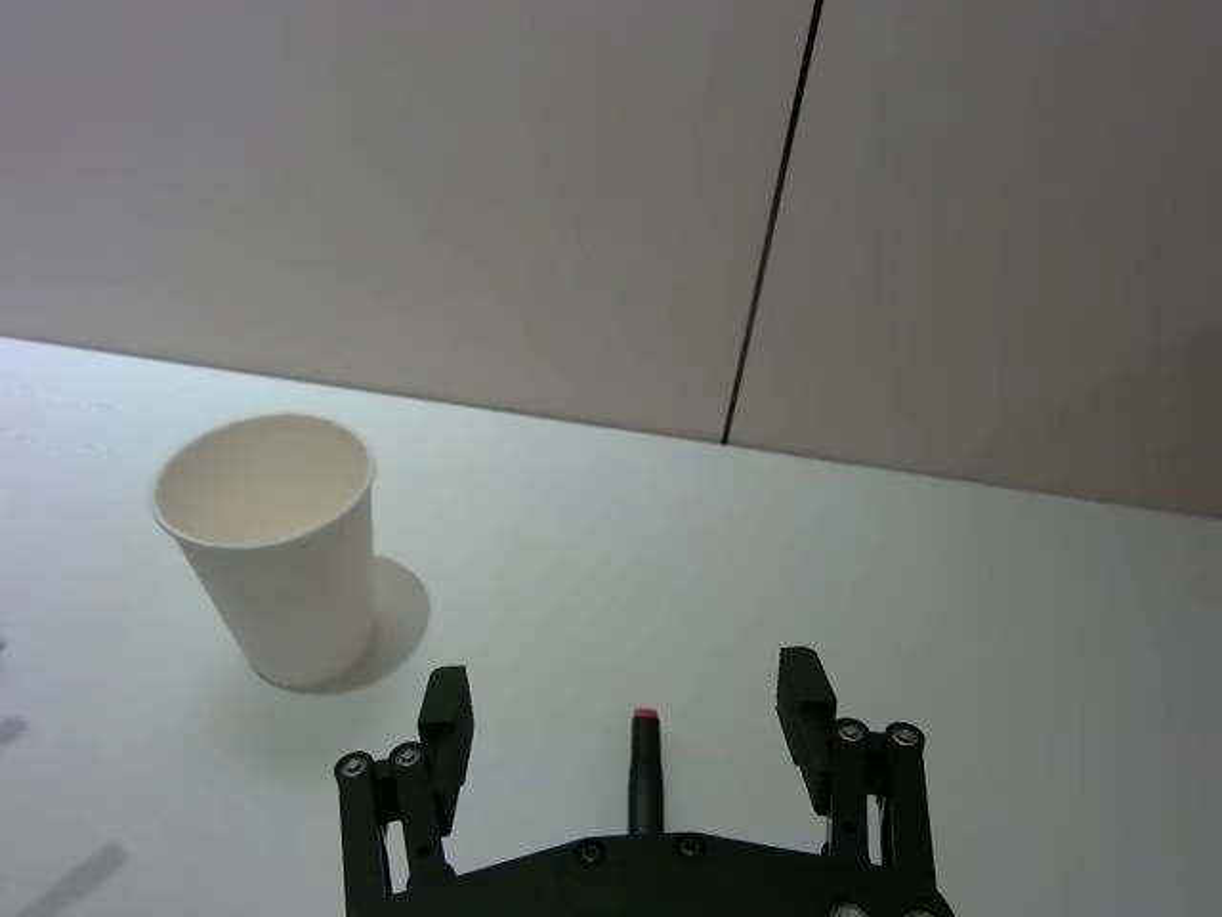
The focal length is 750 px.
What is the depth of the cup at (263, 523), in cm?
35.8
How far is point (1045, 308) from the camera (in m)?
0.444
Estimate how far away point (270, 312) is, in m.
0.534
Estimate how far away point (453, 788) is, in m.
0.152
